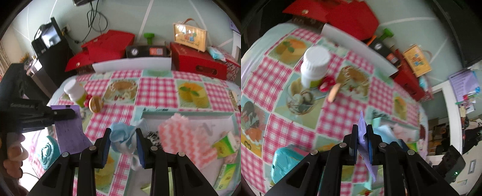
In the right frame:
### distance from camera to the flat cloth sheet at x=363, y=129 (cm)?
10.1 cm

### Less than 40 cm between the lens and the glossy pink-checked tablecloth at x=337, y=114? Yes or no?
yes

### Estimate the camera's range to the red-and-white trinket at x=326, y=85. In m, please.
0.225 m

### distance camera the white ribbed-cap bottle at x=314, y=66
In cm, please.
13.1 cm

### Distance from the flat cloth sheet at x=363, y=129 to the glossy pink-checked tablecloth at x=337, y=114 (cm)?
14.0 cm

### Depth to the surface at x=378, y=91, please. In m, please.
0.340 m

